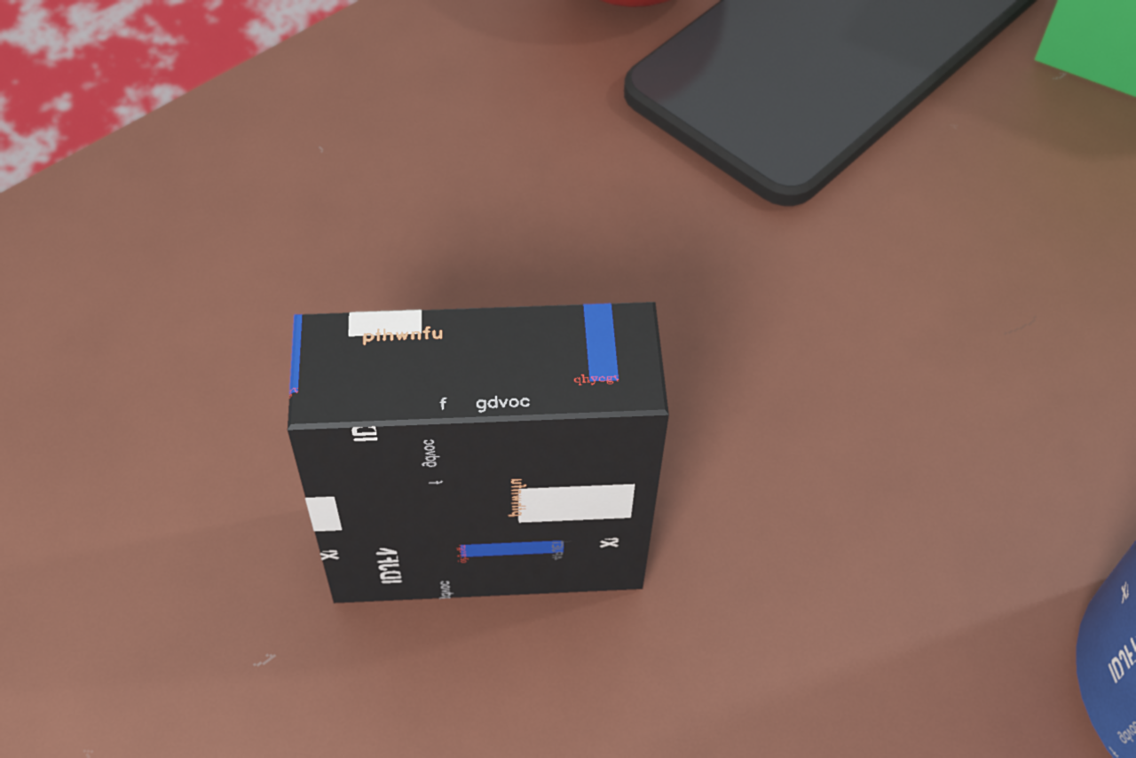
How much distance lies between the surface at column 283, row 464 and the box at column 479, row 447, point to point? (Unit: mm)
95

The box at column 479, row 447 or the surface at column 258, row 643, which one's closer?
box at column 479, row 447

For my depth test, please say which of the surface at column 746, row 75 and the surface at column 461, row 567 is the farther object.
surface at column 746, row 75

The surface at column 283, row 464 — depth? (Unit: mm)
362

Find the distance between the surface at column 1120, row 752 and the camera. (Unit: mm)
313

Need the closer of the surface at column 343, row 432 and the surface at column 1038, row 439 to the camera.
surface at column 343, row 432

